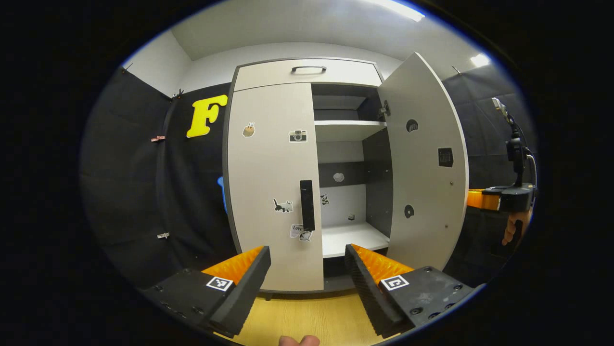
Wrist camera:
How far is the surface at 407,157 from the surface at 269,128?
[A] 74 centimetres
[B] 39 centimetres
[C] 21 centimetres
B
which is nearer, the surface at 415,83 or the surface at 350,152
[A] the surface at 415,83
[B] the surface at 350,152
A
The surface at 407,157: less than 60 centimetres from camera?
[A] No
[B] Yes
B
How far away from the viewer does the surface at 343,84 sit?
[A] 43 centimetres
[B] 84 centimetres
A
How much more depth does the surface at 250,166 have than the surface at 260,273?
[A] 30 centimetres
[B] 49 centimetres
A
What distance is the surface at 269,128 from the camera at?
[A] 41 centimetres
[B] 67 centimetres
A
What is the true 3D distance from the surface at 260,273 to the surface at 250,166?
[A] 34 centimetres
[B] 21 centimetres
A
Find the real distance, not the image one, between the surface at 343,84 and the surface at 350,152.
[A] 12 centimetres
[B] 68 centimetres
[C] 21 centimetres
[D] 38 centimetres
D
